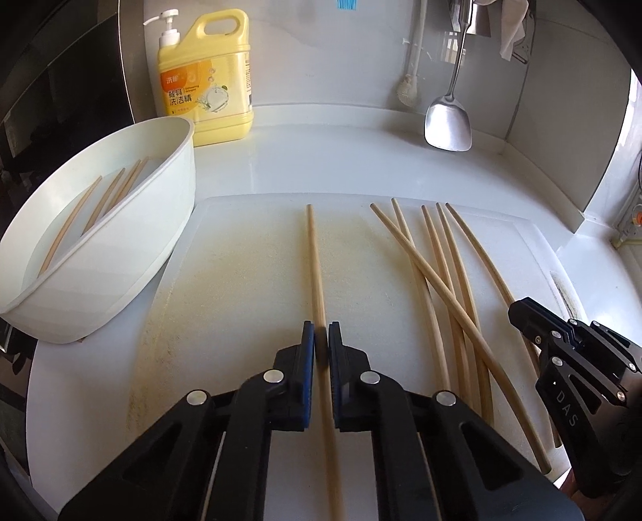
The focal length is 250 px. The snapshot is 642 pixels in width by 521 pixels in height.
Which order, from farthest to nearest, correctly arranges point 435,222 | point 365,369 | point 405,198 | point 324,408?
point 405,198
point 435,222
point 324,408
point 365,369

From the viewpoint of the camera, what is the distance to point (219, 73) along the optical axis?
23.3 centimetres

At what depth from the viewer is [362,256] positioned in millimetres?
169

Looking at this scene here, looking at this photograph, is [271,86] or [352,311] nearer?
[352,311]

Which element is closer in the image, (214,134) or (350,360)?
(350,360)

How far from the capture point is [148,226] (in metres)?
0.128

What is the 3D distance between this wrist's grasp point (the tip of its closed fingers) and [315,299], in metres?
0.021

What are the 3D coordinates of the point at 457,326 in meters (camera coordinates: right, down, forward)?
(0.084, 0.036, 0.132)

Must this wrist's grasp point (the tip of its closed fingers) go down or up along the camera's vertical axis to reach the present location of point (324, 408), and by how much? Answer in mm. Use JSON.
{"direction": "down", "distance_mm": 33}

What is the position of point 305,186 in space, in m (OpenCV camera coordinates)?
(-0.016, -0.083, 0.238)

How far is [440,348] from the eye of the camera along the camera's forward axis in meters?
0.124

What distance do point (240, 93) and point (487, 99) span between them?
1.551ft

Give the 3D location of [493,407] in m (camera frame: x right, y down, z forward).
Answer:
(0.101, 0.081, 0.100)

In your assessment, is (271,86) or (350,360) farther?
(271,86)

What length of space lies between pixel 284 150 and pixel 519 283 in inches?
12.12

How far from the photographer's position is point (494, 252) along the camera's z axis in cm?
18.2

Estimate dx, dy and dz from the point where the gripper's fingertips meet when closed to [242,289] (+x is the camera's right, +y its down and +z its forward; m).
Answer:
(-0.049, -0.022, 0.018)

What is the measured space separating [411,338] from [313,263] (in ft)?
0.257

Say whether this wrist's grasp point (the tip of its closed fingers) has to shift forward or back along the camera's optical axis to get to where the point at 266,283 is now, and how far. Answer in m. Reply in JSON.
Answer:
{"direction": "forward", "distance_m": 0.021}

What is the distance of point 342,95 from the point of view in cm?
35.2

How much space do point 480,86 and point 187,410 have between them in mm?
597

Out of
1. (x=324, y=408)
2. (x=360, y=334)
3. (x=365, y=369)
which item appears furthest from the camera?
(x=360, y=334)

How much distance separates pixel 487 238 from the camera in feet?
0.634

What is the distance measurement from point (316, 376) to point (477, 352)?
96 mm

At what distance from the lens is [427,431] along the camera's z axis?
0.061 meters

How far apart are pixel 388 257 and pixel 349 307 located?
0.167 ft

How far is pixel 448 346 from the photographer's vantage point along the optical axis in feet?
0.417
